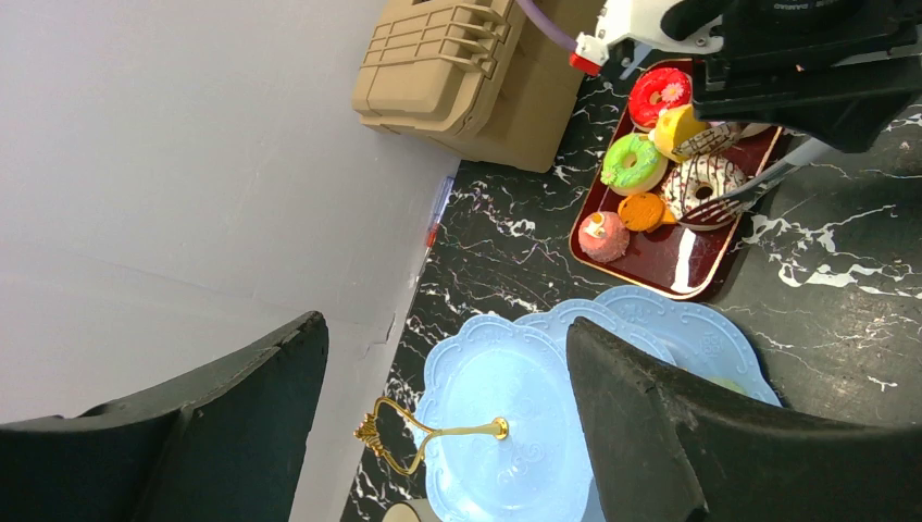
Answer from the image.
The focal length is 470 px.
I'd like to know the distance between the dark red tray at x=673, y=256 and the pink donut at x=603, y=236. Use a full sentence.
The 3D distance between the dark red tray at x=673, y=256 and the pink donut at x=603, y=236 comes to 7 cm.
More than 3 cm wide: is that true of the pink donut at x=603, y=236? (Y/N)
Y
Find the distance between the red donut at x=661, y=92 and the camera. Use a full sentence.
The red donut at x=661, y=92 has a depth from the camera of 49 cm.
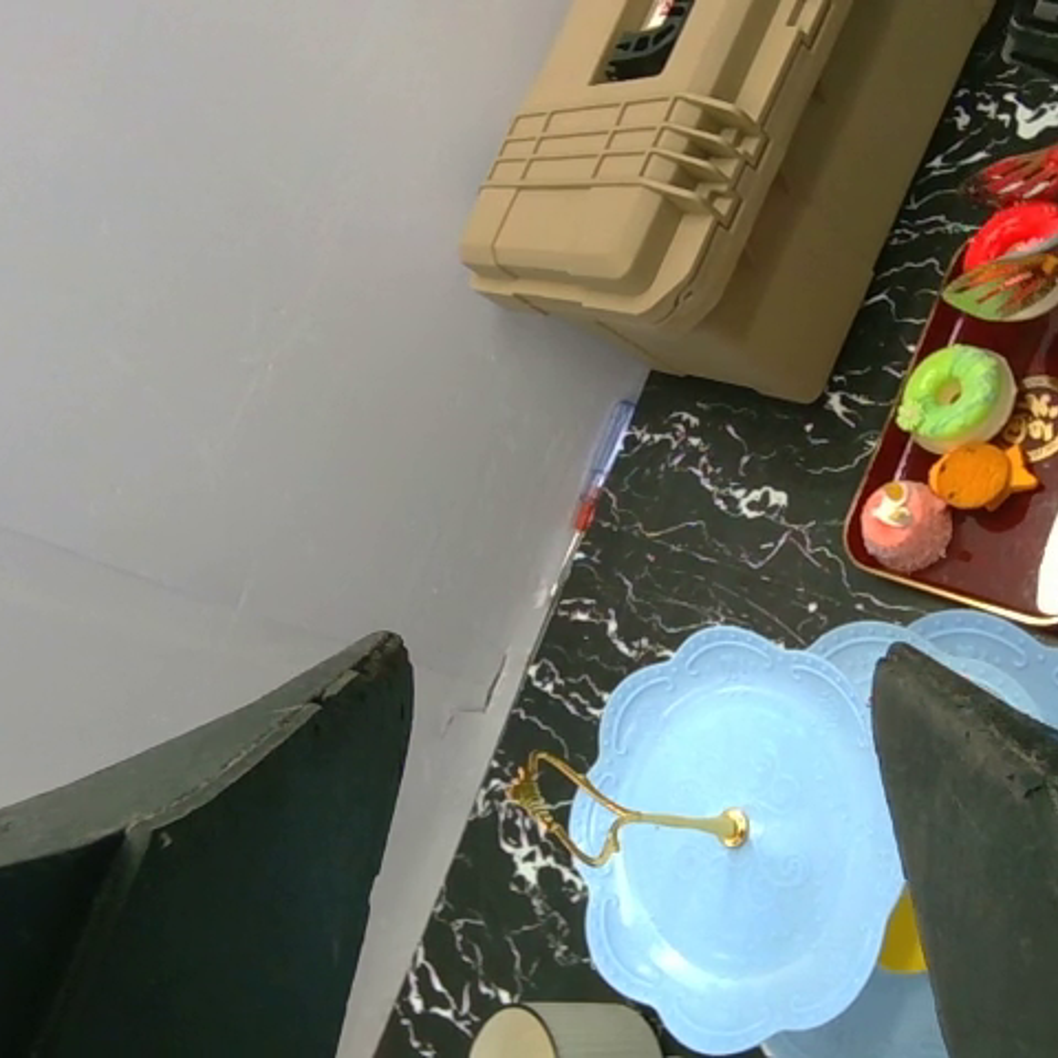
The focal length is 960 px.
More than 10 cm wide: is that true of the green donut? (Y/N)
N
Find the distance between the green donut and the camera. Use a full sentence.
The green donut has a depth from the camera of 59 cm.
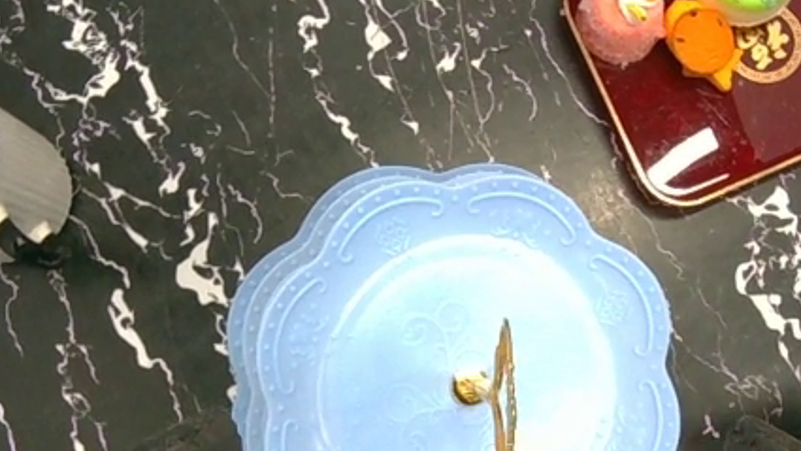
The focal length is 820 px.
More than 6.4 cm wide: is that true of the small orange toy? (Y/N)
N
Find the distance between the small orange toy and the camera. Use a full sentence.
The small orange toy has a depth from the camera of 51 cm.
